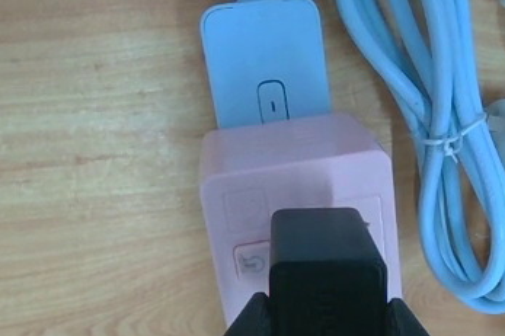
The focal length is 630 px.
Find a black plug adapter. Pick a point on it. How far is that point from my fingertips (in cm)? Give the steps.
Where the fingertips would meet: pixel (334, 306), depth ≈ 14.9 cm
Black plug adapter: pixel (328, 265), depth ≈ 13.0 cm
Ahead = object depth - fingertip depth = 13.0 - 14.9 = -1.9 cm
Right of the fingertips ≈ -0.1 cm
Down from the fingertips ≈ -1.1 cm
Distance = sqrt(ahead^2 + right^2 + down^2) = sqrt((-1.9)^2 + (-0.1)^2 + (-1.1)^2) = 2.2 cm
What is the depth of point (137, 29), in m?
0.245
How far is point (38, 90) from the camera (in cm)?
24.7
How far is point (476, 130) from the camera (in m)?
0.244
